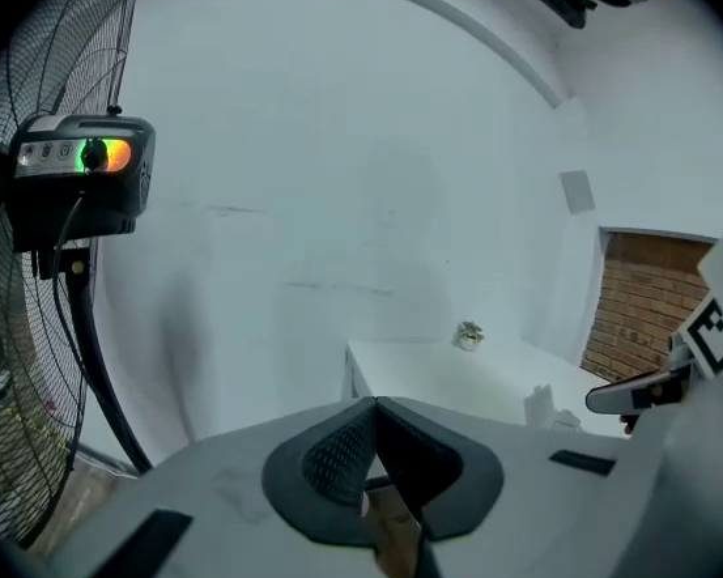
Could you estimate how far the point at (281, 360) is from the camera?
43.4 cm

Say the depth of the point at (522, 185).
56.8 cm

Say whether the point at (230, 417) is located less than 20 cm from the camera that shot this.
no

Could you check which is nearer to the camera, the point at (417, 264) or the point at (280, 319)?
the point at (280, 319)

